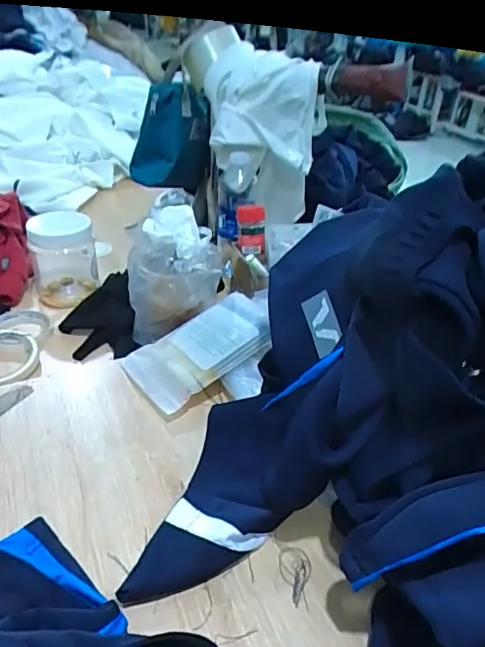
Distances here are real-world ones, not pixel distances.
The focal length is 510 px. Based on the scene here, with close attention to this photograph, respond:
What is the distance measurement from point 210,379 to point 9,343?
30.4 cm

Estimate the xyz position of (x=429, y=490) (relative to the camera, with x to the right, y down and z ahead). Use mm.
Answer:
(124, 111, 339)

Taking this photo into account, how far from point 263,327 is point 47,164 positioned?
0.777 metres

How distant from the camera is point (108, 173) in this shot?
4.065 feet

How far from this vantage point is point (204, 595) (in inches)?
15.54

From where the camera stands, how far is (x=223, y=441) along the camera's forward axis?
1.546ft

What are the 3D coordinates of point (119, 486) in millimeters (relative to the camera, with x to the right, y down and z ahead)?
(-113, 149, 466)

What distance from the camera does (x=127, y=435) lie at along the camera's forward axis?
0.522 m

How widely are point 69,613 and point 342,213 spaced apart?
425 millimetres

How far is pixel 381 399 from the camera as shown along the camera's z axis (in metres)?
0.383

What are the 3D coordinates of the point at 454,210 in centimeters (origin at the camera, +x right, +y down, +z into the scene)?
(14.0, -7.5, 33.7)

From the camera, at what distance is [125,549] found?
0.418 metres

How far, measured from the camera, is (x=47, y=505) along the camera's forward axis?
0.452m

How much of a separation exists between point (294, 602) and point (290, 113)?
683mm

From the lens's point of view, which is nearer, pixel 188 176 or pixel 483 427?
pixel 483 427

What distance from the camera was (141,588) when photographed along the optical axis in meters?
0.389

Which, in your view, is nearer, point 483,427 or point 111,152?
point 483,427

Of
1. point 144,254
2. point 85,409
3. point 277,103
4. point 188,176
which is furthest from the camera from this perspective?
point 188,176

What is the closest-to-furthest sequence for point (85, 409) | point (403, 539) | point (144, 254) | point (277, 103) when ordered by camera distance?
point (403, 539) < point (85, 409) < point (144, 254) < point (277, 103)

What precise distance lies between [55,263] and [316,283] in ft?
1.814

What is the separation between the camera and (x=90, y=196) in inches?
46.13

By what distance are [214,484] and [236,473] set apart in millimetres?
22
